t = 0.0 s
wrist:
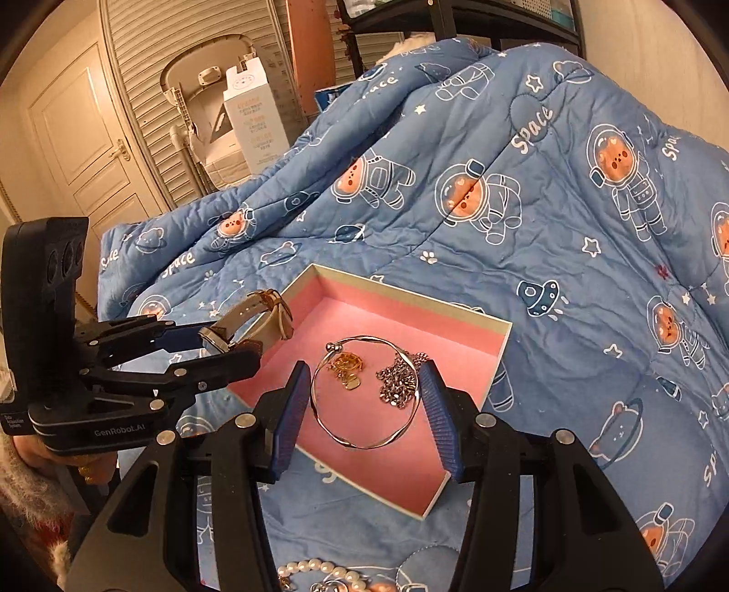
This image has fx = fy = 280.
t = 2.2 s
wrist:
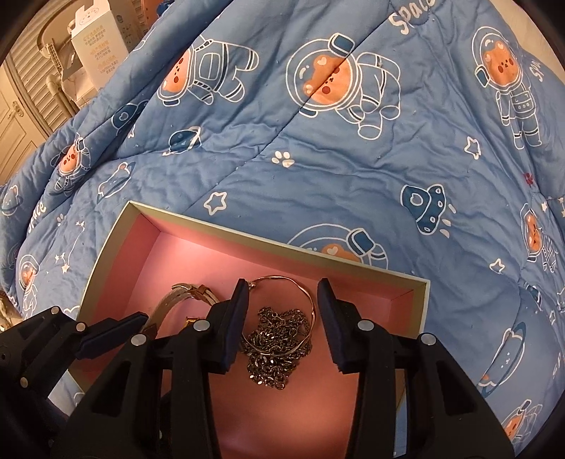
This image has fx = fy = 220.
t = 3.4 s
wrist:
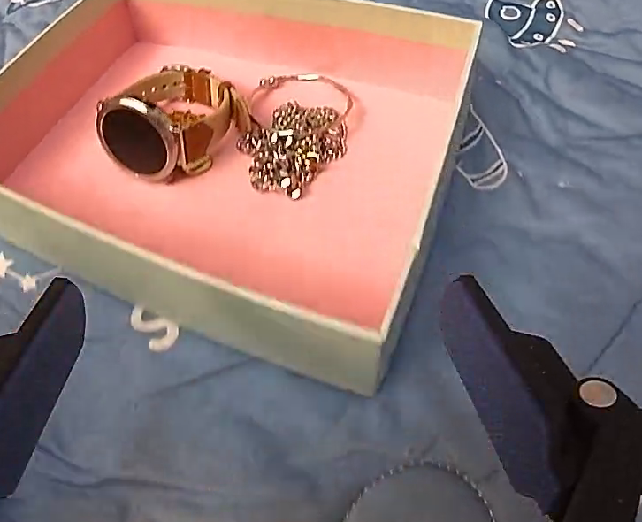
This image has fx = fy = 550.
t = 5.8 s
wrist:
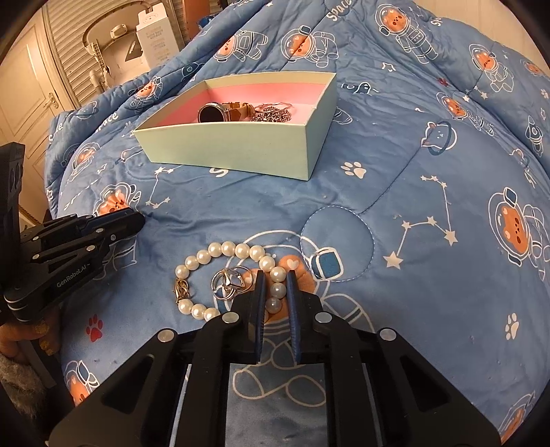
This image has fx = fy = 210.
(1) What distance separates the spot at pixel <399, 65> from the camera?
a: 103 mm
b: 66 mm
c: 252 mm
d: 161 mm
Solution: c
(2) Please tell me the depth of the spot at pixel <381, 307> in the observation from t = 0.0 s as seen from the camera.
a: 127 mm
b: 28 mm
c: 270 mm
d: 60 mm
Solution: c
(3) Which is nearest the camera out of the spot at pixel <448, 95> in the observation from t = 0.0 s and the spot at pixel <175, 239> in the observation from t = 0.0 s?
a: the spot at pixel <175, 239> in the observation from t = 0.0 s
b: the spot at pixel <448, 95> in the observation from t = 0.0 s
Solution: b
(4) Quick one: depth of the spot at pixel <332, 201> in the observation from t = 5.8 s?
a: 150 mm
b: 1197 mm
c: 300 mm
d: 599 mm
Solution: a
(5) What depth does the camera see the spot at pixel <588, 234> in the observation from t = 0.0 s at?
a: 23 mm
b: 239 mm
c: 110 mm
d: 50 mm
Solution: b
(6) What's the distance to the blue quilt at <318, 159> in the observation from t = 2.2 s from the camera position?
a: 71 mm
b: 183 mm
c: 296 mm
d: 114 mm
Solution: b
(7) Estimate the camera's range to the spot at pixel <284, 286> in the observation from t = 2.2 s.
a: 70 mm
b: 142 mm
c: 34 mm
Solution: b
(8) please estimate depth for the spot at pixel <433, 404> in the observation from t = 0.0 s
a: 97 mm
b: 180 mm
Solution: a
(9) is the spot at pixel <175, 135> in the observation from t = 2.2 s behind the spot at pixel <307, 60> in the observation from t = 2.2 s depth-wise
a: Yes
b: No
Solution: a
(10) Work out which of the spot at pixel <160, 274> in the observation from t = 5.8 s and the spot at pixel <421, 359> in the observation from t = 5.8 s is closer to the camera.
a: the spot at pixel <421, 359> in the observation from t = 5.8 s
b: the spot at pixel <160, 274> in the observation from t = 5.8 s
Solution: a
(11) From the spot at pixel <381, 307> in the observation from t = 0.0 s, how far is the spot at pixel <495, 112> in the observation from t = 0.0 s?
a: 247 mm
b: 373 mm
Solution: a
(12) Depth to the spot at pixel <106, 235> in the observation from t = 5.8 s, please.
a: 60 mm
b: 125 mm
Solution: b
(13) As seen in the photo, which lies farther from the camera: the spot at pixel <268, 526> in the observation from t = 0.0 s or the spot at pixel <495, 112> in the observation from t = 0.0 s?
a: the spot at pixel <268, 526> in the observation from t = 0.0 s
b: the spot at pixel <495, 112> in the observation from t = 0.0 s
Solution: b
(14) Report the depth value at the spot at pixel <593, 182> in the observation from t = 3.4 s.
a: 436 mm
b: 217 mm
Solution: b
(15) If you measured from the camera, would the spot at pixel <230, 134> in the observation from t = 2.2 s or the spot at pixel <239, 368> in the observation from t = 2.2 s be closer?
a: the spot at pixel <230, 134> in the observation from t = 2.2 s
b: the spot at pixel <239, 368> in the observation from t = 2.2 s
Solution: b
